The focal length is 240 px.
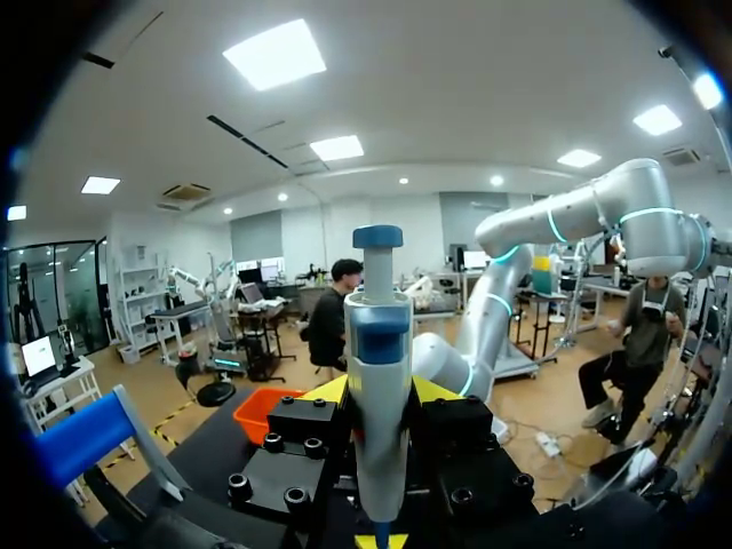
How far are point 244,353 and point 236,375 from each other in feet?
1.112

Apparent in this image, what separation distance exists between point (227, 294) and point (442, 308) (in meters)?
2.617

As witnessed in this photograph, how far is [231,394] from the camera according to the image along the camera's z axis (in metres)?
1.331

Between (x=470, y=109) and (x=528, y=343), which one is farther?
(x=528, y=343)

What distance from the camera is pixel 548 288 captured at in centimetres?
197.1

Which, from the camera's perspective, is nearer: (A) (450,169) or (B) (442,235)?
(A) (450,169)

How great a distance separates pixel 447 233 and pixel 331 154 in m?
3.195

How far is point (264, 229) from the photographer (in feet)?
17.429

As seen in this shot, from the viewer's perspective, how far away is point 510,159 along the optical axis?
311.8 centimetres

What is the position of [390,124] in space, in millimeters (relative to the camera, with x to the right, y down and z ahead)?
(139, -1807, 2267)

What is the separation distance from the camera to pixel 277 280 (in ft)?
17.484

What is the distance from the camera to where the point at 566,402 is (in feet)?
4.365

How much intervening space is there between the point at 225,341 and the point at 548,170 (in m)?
5.668

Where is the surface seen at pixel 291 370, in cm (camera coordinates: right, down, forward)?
(-98.4, 94.6, 251.8)

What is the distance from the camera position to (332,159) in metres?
3.161

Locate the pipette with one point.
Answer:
(380, 378)

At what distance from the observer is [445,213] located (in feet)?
16.631

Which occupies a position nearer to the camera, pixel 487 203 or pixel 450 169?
pixel 450 169
